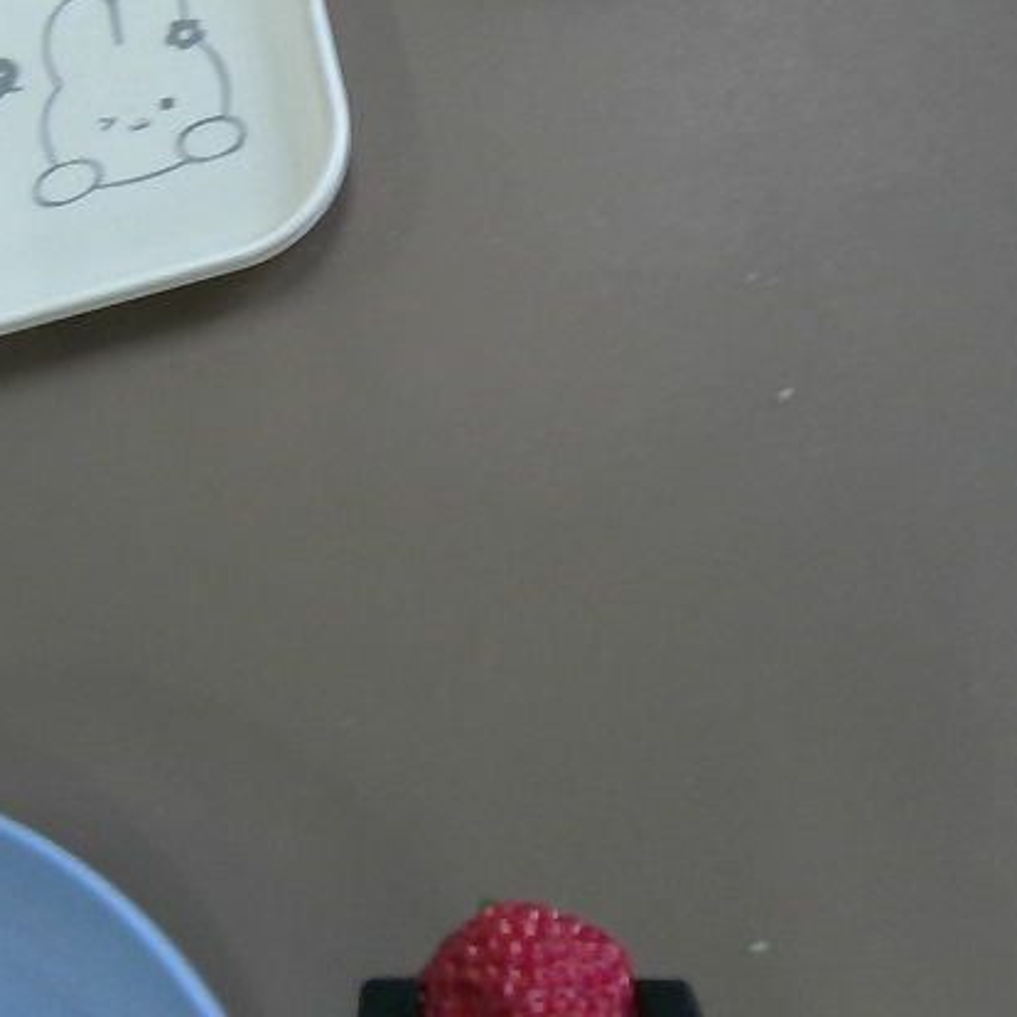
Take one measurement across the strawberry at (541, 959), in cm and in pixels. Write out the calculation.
Physical size ≈ 2.6 cm
Opposite edges: (431, 959), (627, 959)
Apparent size = 627 − 431 = 196 px
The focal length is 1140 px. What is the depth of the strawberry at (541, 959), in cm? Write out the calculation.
Depth = focal length × physical size ÷ apparent size = 1140 × 2.6 ÷ 196 = 15.1 cm
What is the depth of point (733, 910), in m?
0.23
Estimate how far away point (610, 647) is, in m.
0.25
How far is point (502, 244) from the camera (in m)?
0.28
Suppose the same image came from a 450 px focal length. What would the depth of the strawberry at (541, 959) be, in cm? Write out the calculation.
Depth = focal length × physical size ÷ apparent size = 450 × 2.6 ÷ 196 = 6.0 cm
